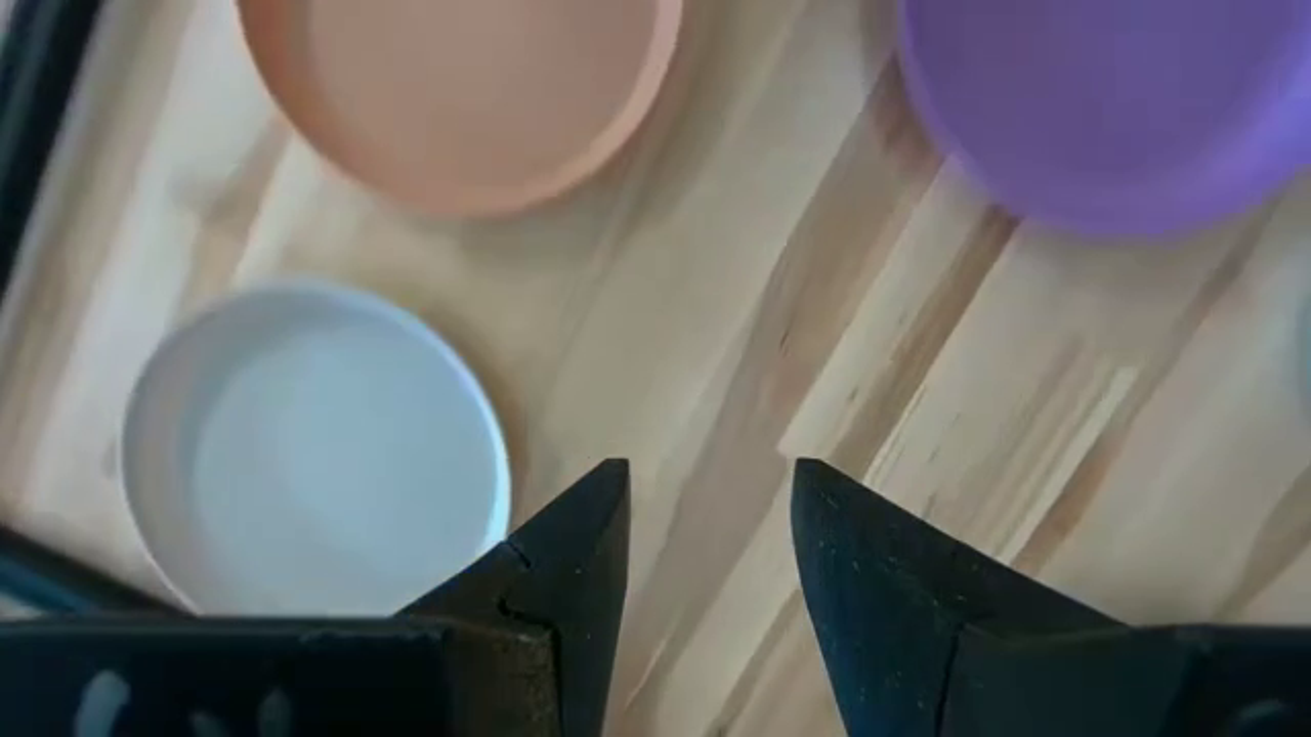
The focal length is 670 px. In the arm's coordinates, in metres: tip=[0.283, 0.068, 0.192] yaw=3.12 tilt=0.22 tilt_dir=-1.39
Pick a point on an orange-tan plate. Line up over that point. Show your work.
Orange-tan plate: pixel (472, 101)
Spot straight below the gripper: (702, 357)
Error right in the image: about -0.105 m
Error up in the image: about 0.116 m
Image right, in the arm's axes = (cos(yaw), sin(yaw)) = (cos(3.12), sin(3.12)) = (-1.000, 0.022)
Image up, in the arm's axes = (-sin(yaw), cos(yaw)) = (-0.022, -1.000)
Move = error right * image right + error up * image up = -0.105 * (-1.000, 0.022) + 0.116 * (-0.022, -1.000) = (0.102, -0.118) m
Goal = tip + move = (0.283, 0.068) + (0.102, -0.118) = (0.385, -0.050) m
Length of the move = sqrt(0.102^2 + (-0.118)^2) = 0.156 m
Lined up to begin with (within 0.02 m)? 0.156 >= 0.02, so no
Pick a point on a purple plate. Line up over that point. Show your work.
Purple plate: pixel (1117, 109)
Spot straight below the gripper: (702, 357)
Error right in the image: about 0.182 m
Error up in the image: about 0.111 m
Image right, in the arm's axes = (cos(yaw), sin(yaw)) = (cos(3.12), sin(3.12)) = (-1.000, 0.022)
Image up, in the arm's axes = (-sin(yaw), cos(yaw)) = (-0.022, -1.000)
Move = error right * image right + error up * image up = 0.182 * (-1.000, 0.022) + 0.111 * (-0.022, -1.000) = (-0.184, -0.107) m
Goal = tip + move = (0.283, 0.068) + (-0.184, -0.107) = (0.099, -0.039) m
Length of the move = sqrt((-0.184)^2 + (-0.107)^2) = 0.213 m
Lined up to begin with (within 0.02 m)? 0.213 >= 0.02, so no
